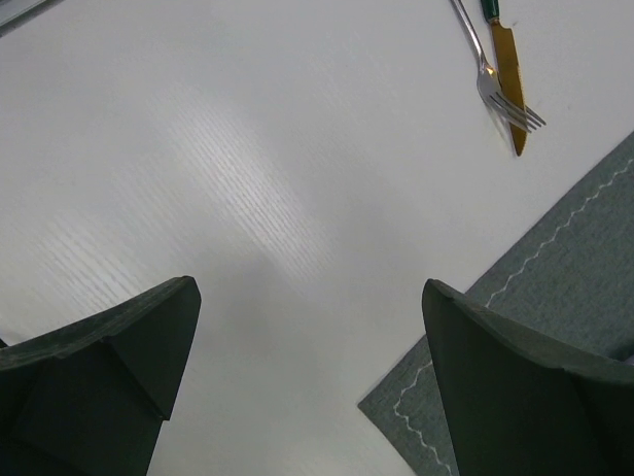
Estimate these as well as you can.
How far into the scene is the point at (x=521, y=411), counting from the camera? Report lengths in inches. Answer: 2.9 inches
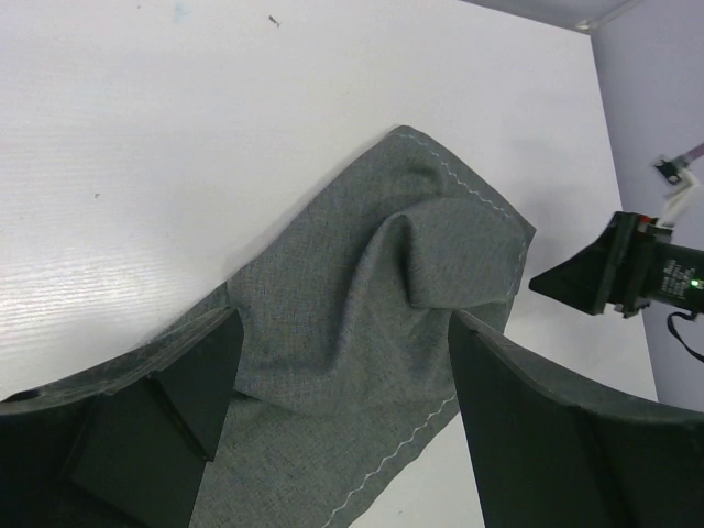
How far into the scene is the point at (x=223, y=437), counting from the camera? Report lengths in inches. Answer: 13.2 inches
